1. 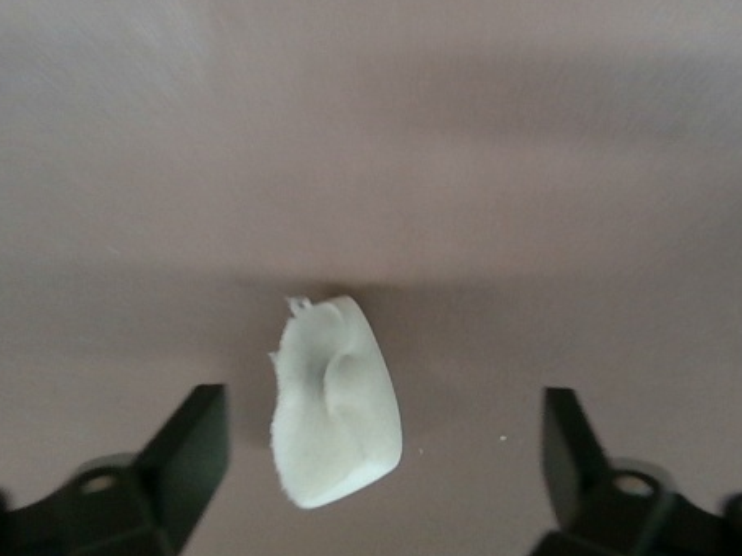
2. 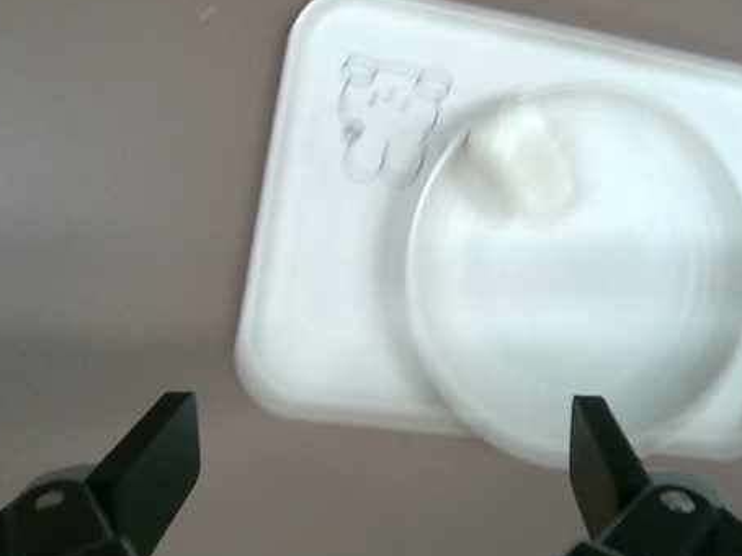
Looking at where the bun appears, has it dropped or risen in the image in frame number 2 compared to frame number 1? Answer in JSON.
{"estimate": "risen"}
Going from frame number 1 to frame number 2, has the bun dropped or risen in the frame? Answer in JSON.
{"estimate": "risen"}
